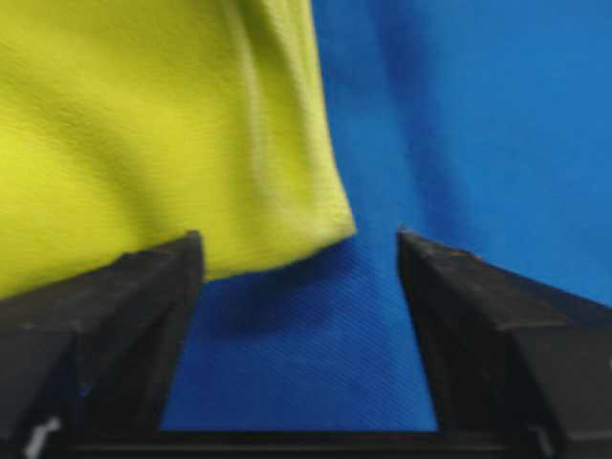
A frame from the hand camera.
Measured point to point, the towel seen at (144, 125) and point (243, 170) are 3.2cm apart.
Looking at point (437, 356) and point (470, 220), the one further back is point (470, 220).
The distance from point (576, 196) to point (327, 408) is 10.0cm.
The camera sees the towel seen at (144, 125) at a depth of 17.5cm.
The Euclidean distance from point (437, 356) to point (544, 239) measures 7.6cm.
Relative to the camera, point (572, 81) sits at a depth of 19.4cm.
